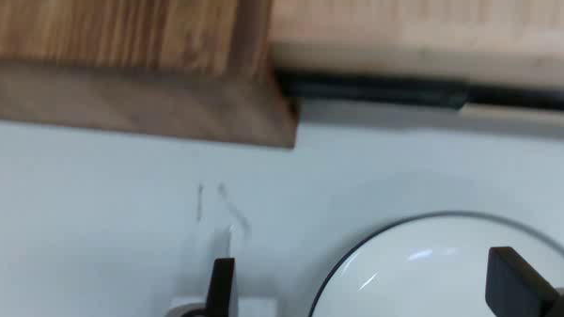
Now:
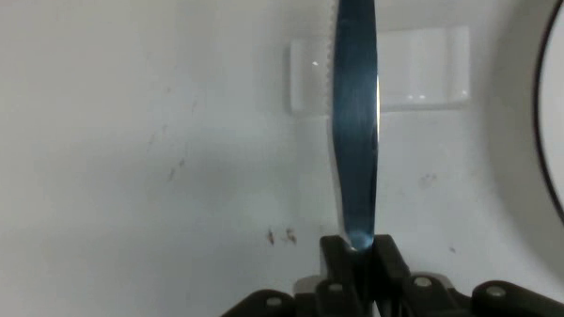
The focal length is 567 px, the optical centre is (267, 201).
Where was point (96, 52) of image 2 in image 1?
[44, 287]
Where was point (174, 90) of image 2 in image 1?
out of view
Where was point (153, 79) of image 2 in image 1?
[81, 309]
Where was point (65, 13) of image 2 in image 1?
[26, 259]
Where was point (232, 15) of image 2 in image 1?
[137, 271]
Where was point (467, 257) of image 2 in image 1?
out of view
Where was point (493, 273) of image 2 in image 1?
out of view
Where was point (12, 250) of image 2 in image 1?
out of view
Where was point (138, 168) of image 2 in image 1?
out of view
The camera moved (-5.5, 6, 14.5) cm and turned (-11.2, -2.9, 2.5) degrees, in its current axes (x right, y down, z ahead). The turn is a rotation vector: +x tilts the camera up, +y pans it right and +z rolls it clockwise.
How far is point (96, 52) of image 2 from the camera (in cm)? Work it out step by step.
Match in image 1: (44, 287)
Lens distortion: small
Corrected for the turn = (44, 287) rotated by (11.2, 2.9, -2.5) degrees = (80, 184)
Shift in y = 184 - 52 = 132 px
Pixels from centre = 184 - 201 = -17 px
Depth = (focal length · move down - pixels from centre · move ahead) / shift = (567 · 6 - (-17) · 14.5) / 132 = (3402 - (-246.5)) / 132 = 3648.5 / 132 = 27.6 cm
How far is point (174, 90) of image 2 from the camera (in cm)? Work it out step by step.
Match in image 1: out of view, so can't triangulate
Estimated depth ≈ 27.3 cm
